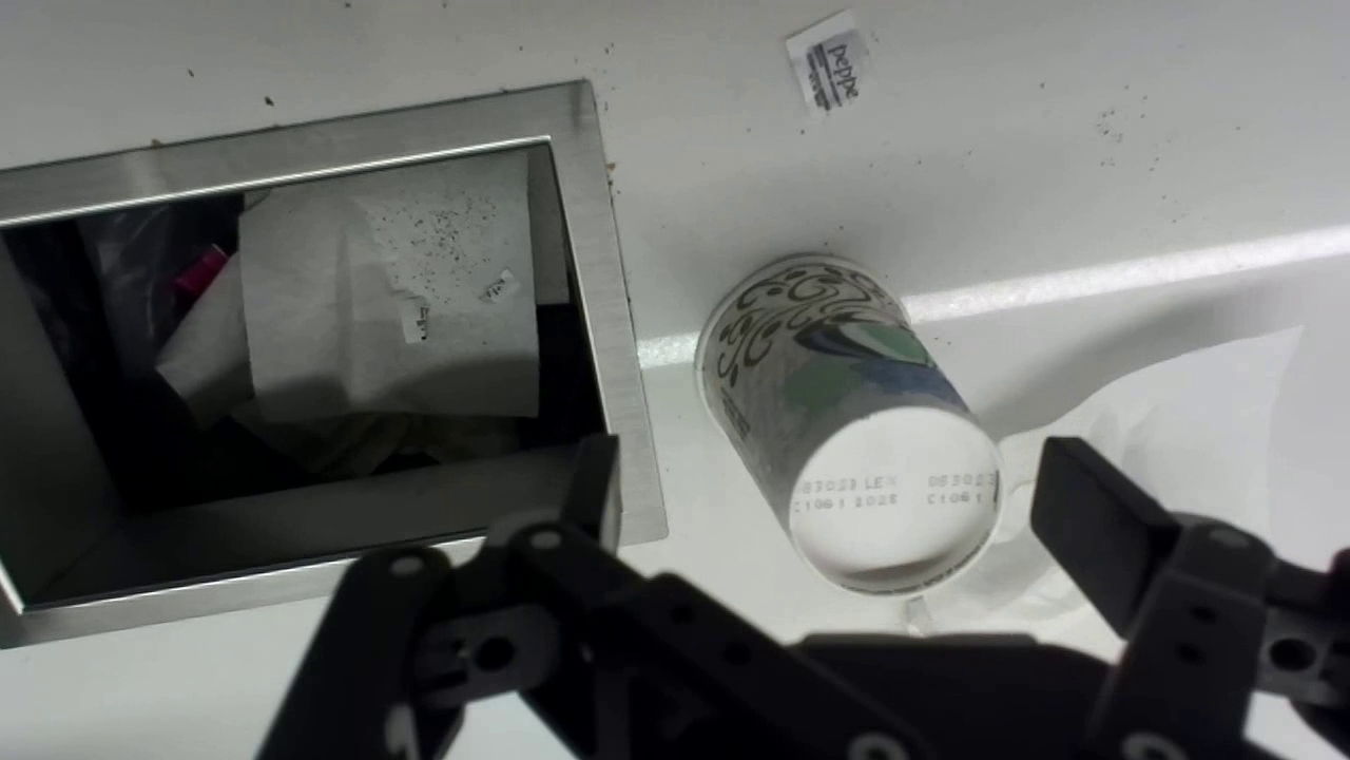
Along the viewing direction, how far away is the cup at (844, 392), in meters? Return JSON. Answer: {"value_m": 0.212}
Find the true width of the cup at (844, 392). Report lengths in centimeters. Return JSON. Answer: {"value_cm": 6.3}
